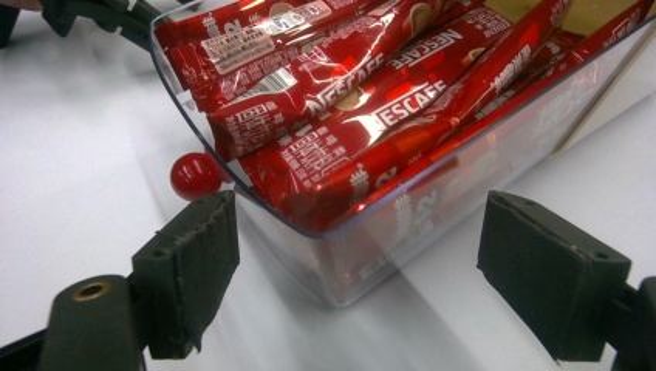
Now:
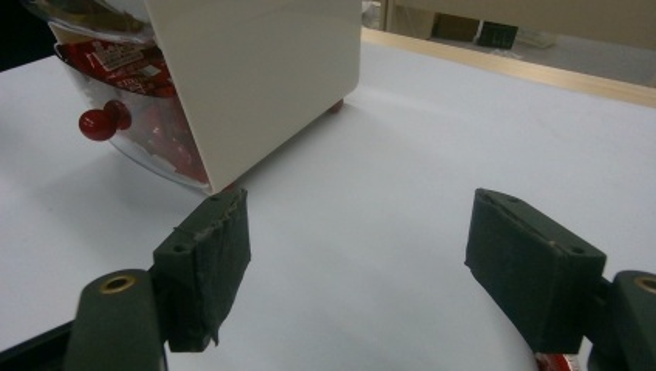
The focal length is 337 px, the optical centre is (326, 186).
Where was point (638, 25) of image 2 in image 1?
out of view
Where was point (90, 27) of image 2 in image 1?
out of view
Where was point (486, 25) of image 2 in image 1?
out of view
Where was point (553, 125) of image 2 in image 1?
out of view
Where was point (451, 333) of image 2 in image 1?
out of view
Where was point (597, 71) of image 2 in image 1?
out of view
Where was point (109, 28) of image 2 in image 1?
out of view
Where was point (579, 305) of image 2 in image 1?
on the gripper
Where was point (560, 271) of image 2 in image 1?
on the gripper
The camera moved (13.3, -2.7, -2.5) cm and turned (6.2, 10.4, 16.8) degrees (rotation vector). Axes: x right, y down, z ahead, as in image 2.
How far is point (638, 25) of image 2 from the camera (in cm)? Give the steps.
Same point in image 1: out of view, so can't triangulate
Depth ~ 112.4 cm
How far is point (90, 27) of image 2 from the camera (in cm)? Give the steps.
Same point in image 1: out of view, so can't triangulate
Depth ~ 14.7 cm
